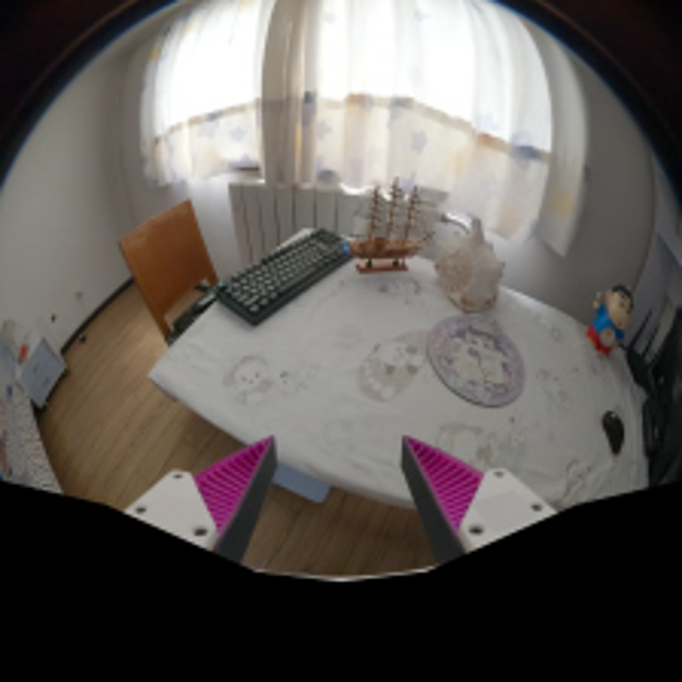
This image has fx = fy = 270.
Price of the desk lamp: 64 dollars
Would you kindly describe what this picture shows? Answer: A gripper with two pink-ridged fingers faces a cloth-covered table holding a keyboard, a model ship, a large shell, a round mat, a figurine and a mouse, near a curtained window.
Is the distance from the camera to the spot at x=549, y=397 greater than the distance to the conch shell located at x=464, y=269? Reply YES or NO. Answer: NO.
distance the dark keyboard located at x=284, y=275 and the spot at x=309, y=299 Answer: 7.6 centimetres.
Say which is nearer to the lens: the model ship located at x=388, y=223 or the wooden chair located at x=168, y=260. Answer: The model ship.
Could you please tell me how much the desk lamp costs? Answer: The desk lamp costs 64 dollars.
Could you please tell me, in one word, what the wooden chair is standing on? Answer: Floor
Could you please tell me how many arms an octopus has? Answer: Eight arms
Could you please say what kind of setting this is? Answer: It is an indoor room with pale walls and a wood-look floor.
